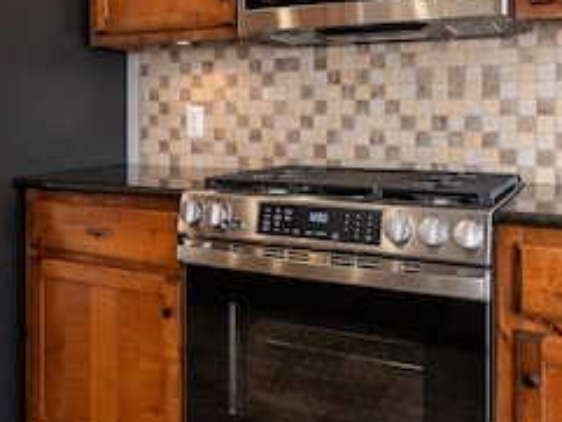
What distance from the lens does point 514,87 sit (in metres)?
2.19

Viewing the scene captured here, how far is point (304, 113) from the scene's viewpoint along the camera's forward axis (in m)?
2.50

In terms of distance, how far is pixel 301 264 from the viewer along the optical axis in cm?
173

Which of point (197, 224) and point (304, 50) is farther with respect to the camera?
point (304, 50)

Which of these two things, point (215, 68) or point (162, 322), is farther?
point (215, 68)

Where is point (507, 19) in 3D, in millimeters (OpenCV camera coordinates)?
(599, -517, 1875)

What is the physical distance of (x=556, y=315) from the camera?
1.57 metres

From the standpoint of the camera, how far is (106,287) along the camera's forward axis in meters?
2.17

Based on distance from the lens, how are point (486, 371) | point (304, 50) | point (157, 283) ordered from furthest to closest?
point (304, 50)
point (157, 283)
point (486, 371)

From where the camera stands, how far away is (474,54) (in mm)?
2226

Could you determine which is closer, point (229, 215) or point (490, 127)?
point (229, 215)

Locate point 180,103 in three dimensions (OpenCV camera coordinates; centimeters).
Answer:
(-40, -43, 272)

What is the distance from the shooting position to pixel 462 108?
89.0 inches

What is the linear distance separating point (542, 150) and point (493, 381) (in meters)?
0.84

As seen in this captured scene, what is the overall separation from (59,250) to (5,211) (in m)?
0.22

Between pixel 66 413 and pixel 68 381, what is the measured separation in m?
0.11

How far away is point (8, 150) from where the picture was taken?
7.29 ft

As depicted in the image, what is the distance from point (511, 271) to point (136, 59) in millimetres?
1783

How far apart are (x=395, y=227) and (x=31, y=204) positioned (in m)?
1.28

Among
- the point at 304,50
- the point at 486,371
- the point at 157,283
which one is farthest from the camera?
the point at 304,50

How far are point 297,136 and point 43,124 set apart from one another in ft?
2.95

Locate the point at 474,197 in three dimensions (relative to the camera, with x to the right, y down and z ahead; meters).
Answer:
(0.44, -0.04, 1.64)

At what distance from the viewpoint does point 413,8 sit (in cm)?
190
